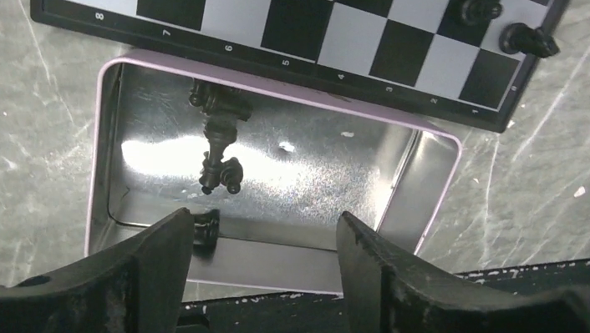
(1) What distance is the spot at (404, 312) from the camera at? Reply in plain English.
Solution: The image puts the spot at (404, 312) at a depth of 6.5 centimetres.
(2) For the log: distance between the spot at (501, 26) and the spot at (405, 184)? Reply in plain English.
Solution: Between the spot at (501, 26) and the spot at (405, 184), the distance is 11.2 centimetres.
(3) distance camera the spot at (375, 133)
Reply in plain English.
Solution: The estimated depth of the spot at (375, 133) from the camera is 24.4 centimetres.
(4) Which would the camera see as farther away: the spot at (51, 68) or the spot at (405, 184)? Reply in plain English.
Solution: Looking at the spot at (51, 68) and the spot at (405, 184), the one further back is the spot at (405, 184).
(5) camera-to-spot at (308, 226) minus camera-to-spot at (501, 26)? Reply in plain English.
Solution: The extra depth of the spot at (308, 226) over the spot at (501, 26) is 4.5 centimetres.
(6) The spot at (134, 270) — depth? Reply in plain English.
Solution: The distance between the lens and the spot at (134, 270) is 8.2 centimetres.
(7) How far is the spot at (404, 312) located from the spot at (308, 226)? Reply in plain English.
Solution: The segment joining the spot at (404, 312) and the spot at (308, 226) has a length of 19.8 centimetres.
